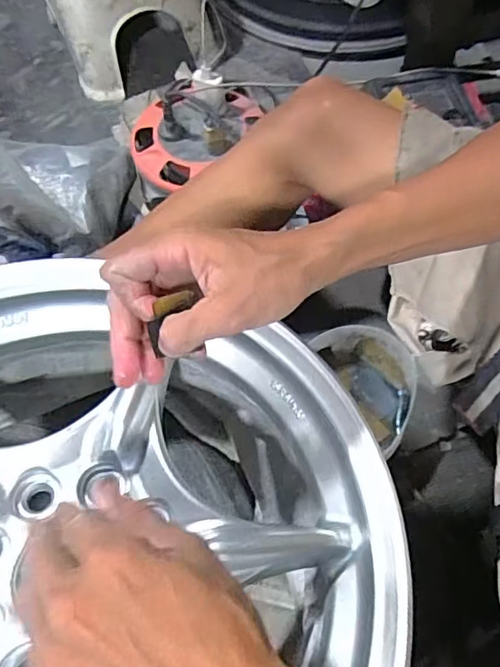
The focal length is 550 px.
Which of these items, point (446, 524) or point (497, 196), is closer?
point (497, 196)

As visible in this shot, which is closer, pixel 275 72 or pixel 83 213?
pixel 83 213

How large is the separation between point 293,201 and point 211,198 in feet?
0.291

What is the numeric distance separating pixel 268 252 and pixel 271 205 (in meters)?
0.269

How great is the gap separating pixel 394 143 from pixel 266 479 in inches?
12.97

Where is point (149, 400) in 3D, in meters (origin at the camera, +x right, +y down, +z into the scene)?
(-0.064, 0.043, 0.395)

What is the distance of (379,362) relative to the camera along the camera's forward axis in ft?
2.194

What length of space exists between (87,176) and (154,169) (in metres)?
0.088

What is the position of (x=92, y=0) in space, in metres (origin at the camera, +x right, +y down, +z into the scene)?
(-0.218, -0.477, 0.780)

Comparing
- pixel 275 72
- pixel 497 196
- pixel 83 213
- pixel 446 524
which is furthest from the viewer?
pixel 275 72

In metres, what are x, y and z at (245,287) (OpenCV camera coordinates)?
(0.000, -0.029, 0.325)

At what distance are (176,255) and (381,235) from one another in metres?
0.130

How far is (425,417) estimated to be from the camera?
69.2 centimetres

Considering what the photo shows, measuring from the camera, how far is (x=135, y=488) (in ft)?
1.264

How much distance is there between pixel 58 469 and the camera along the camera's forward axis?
384 mm

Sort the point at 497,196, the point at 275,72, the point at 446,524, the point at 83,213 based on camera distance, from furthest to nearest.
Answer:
the point at 275,72
the point at 83,213
the point at 446,524
the point at 497,196

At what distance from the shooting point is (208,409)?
56.8cm

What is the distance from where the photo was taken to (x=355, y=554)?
38.0 centimetres

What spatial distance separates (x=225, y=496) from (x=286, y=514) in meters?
0.079

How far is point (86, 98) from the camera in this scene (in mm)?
930

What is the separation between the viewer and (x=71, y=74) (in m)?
0.943

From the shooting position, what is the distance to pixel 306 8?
87.2 centimetres
